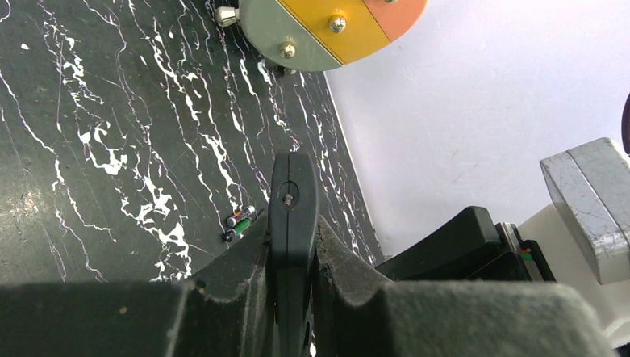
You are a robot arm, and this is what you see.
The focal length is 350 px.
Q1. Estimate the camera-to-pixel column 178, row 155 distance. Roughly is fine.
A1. roughly 34 cm

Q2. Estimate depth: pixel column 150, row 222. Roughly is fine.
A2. roughly 30 cm

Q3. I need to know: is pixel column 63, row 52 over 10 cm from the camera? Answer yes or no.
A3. yes

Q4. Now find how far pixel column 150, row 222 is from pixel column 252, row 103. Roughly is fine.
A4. roughly 24 cm

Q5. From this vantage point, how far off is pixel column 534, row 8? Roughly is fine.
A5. roughly 62 cm

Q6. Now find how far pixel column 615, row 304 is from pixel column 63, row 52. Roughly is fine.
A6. roughly 37 cm

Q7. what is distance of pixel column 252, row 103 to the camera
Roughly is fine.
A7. roughly 48 cm

